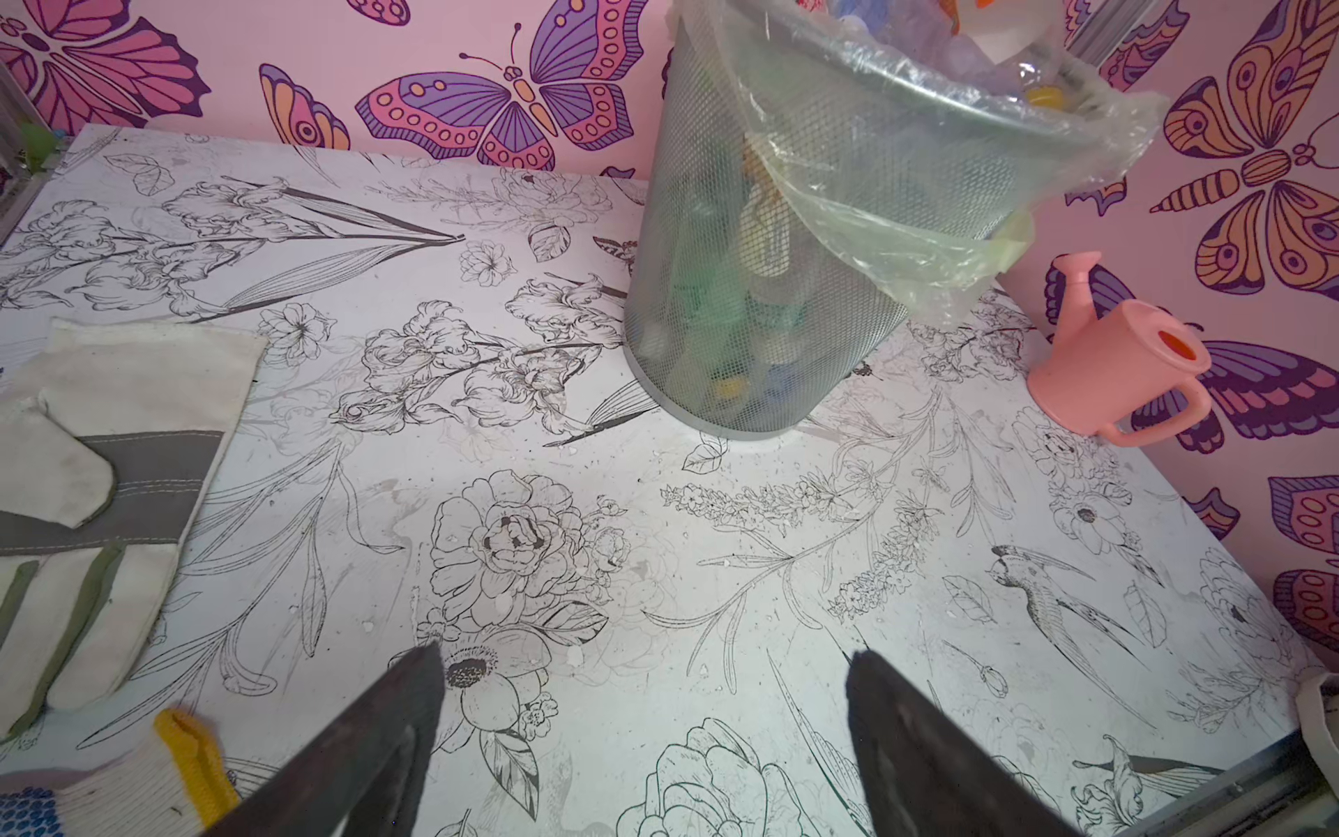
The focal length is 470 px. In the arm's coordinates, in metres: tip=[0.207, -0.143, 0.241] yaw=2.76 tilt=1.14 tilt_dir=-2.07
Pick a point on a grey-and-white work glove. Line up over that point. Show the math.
Grey-and-white work glove: at (109, 465)
Spot straight below the gripper: (548, 755)
Error right in the picture ≈ -0.289 m
Error up in the picture ≈ 0.135 m
Picture right, in the arm's axes = (cos(yaw), sin(yaw)) = (cos(2.76), sin(2.76)) = (-0.928, 0.372)
Picture up, in the arm's axes = (-sin(yaw), cos(yaw)) = (-0.372, -0.928)
Move = error right × picture right + error up × picture up = -0.289 × (-0.928, 0.372) + 0.135 × (-0.372, -0.928) = (0.218, -0.233) m
Target = tip + move = (0.207, -0.143) + (0.218, -0.233) = (0.425, -0.376) m
Distance to move = √(0.218² + (-0.233)²) = 0.319 m
Lined up already (within 0.02 m)? 0.319 ≥ 0.02, so no
